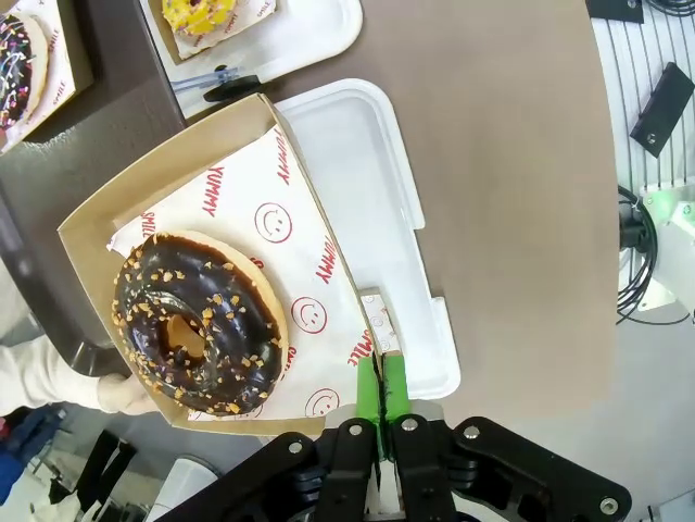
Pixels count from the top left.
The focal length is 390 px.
In the depth comparison of the surface at (476, 82) and the surface at (474, 384), the closer one is the surface at (476, 82).
As far as I can tell, the surface at (657, 287) is 55.7 cm from the camera.
The surface at (51, 67) is at a depth of 19.0 cm.
The straight-line distance between the surface at (657, 287) and the surface at (622, 261) is 11.2 cm.
